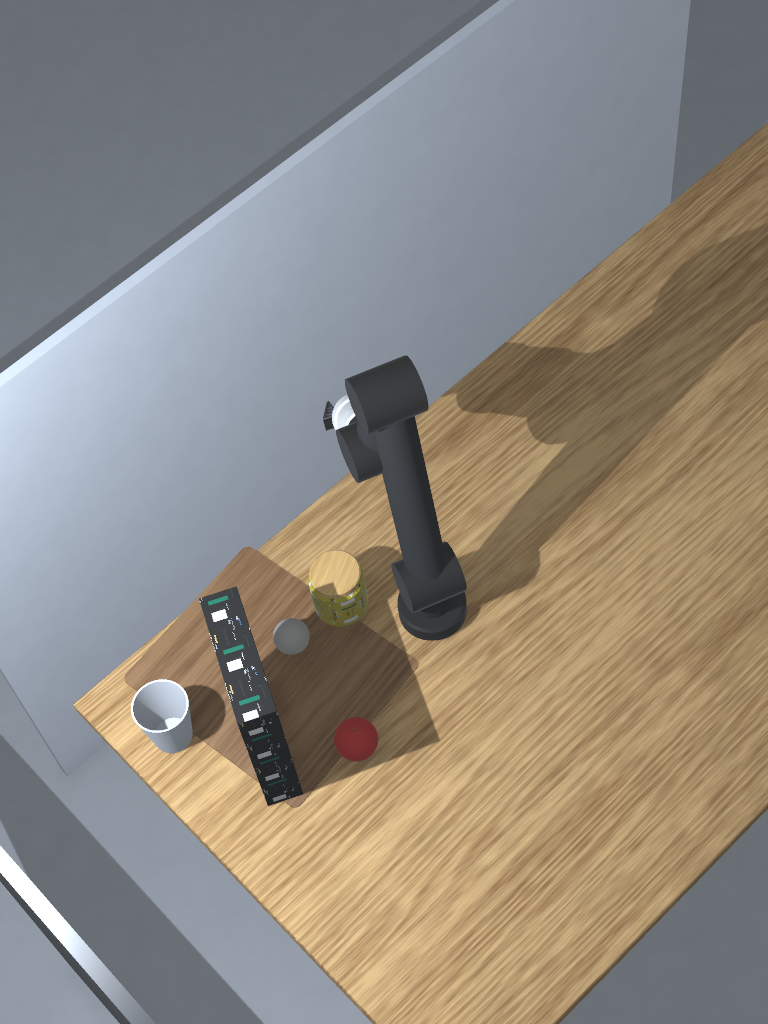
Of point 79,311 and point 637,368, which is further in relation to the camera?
point 79,311

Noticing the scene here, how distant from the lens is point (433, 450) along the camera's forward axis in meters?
2.816

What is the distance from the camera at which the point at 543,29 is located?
303.0 cm

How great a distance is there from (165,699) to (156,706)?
1.9cm

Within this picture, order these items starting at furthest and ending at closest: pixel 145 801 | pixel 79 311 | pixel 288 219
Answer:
pixel 79 311, pixel 145 801, pixel 288 219

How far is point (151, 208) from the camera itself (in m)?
4.277

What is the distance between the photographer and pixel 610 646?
102.56 inches

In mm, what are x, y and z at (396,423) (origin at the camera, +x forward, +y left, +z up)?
(2298, -17, 120)

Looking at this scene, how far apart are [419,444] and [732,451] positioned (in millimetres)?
664

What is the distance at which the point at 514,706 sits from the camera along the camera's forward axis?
2566mm

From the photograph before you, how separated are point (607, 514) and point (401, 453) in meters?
0.521

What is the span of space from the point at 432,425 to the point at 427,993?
95.1cm

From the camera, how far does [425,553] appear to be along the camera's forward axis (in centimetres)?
248.4

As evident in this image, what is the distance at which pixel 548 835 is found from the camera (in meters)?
2.457

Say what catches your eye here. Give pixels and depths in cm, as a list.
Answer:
- ball (291, 636): 259.4 cm
- cup (163, 714): 258.1 cm

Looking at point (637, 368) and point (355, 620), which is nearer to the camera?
point (355, 620)

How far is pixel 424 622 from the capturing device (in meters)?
2.612

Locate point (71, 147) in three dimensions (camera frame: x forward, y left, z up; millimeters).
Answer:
(4408, 815, 950)
